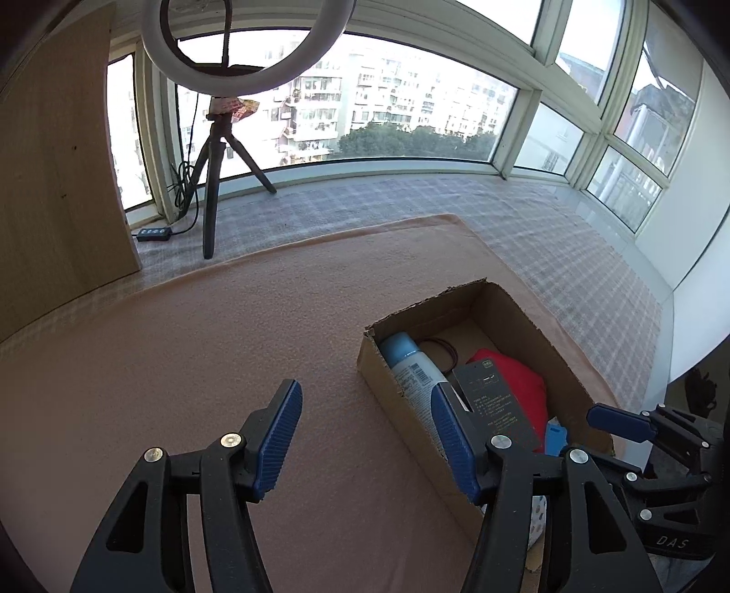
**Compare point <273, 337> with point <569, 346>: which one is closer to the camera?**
Point <273, 337>, it seems.

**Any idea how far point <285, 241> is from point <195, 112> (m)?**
Around 0.269 metres, point to point.

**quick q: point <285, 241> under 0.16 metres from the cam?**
Nope

